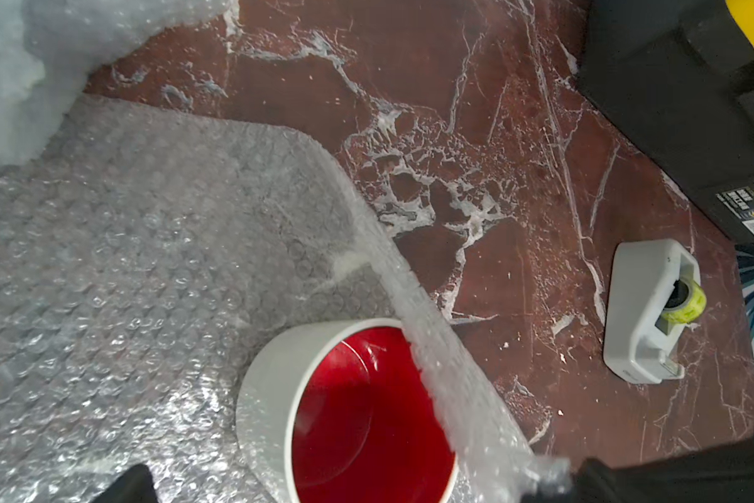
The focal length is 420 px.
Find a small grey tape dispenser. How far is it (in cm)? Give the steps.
Pixel: (651, 315)
Opposite edges: (647, 383), (663, 240)
Apparent span = sqrt((663 - 647)**2 + (383 - 240)**2) = 144 px
Physical span ~ 11.9 cm
Depth = focal length * physical span / apparent span = 420 * 11.9 / 144 = 34.7 cm
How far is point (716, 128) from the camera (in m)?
0.400
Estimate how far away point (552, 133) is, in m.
0.396
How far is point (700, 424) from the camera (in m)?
0.436
